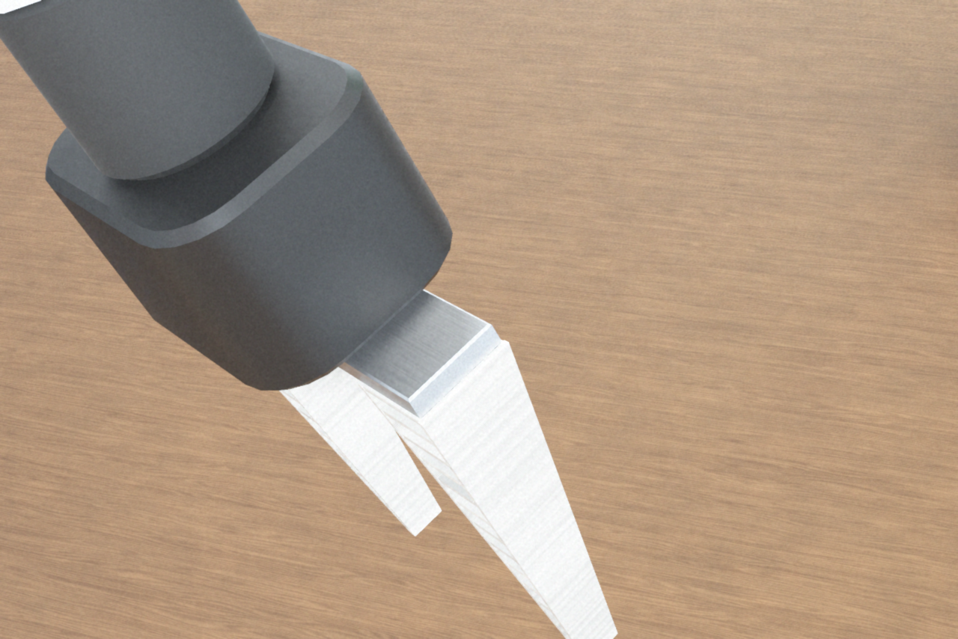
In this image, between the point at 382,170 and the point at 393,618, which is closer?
the point at 382,170

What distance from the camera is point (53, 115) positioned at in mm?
3355

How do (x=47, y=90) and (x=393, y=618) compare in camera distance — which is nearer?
(x=47, y=90)

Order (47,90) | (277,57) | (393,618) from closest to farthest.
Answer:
(47,90) < (277,57) < (393,618)

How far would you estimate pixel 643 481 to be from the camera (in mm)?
2178

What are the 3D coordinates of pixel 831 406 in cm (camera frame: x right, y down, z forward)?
(47.1, 11.6, 227.7)

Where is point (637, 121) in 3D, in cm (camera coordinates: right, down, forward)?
(28.6, -35.7, 308.0)

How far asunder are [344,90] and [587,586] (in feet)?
0.46

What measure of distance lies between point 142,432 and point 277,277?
82.27 inches

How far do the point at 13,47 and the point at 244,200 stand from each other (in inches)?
2.16

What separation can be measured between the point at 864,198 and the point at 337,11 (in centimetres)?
139.7

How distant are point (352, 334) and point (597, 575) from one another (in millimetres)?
1709

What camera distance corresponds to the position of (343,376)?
458 mm

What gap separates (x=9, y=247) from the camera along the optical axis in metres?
2.90

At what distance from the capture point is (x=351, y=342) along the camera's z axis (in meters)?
0.36

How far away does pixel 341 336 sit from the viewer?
13.97 inches

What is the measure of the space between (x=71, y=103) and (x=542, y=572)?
0.15 m

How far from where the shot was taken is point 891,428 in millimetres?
2223

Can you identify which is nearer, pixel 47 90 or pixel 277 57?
pixel 47 90

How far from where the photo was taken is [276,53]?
36.9cm

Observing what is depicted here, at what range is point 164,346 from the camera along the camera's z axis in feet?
8.44

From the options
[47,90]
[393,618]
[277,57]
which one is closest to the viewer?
[47,90]

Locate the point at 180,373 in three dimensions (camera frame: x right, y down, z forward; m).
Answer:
(-0.437, 0.080, 2.502)
